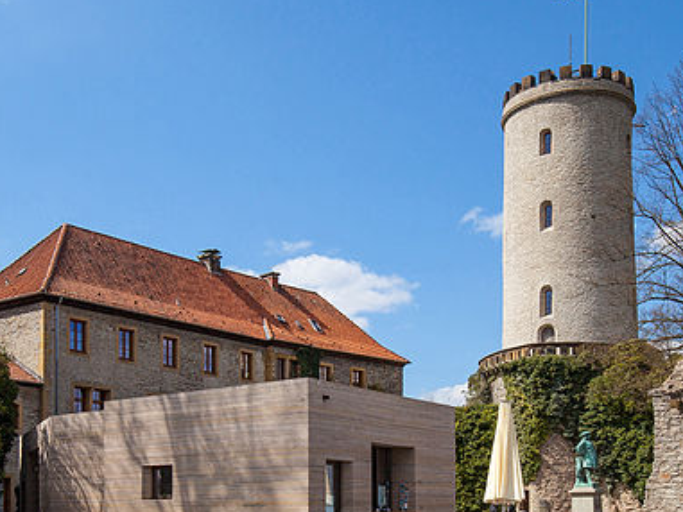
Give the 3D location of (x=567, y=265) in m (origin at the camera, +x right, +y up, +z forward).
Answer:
(9.01, -0.43, 37.59)

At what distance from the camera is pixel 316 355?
3825 cm

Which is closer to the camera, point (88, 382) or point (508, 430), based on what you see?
point (508, 430)

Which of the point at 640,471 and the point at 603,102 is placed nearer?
the point at 640,471

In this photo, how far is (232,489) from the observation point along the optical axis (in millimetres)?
20084

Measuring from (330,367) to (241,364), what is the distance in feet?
16.1

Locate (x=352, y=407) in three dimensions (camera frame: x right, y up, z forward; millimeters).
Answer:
(230, -3388, 20499)

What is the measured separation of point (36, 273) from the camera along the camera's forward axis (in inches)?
1198

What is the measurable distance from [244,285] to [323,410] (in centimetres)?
2009

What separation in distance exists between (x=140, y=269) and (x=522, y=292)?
15824mm

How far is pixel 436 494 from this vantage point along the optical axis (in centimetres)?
2303

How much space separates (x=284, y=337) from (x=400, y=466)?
1536 centimetres

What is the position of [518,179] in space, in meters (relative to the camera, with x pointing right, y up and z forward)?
(7.48, 3.19, 39.81)

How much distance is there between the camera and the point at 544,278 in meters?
38.0

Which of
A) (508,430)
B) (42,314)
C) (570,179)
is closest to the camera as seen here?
(508,430)

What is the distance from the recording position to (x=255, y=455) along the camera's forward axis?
65.1ft

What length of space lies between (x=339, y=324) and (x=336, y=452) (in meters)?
23.0

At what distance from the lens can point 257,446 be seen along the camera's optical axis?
65.1 ft

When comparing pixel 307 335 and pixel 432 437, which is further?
pixel 307 335

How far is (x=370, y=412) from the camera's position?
21.1m

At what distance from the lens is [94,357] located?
2969 cm

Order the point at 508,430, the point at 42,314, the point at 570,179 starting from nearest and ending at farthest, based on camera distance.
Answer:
the point at 508,430
the point at 42,314
the point at 570,179

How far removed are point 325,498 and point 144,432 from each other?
5256 millimetres
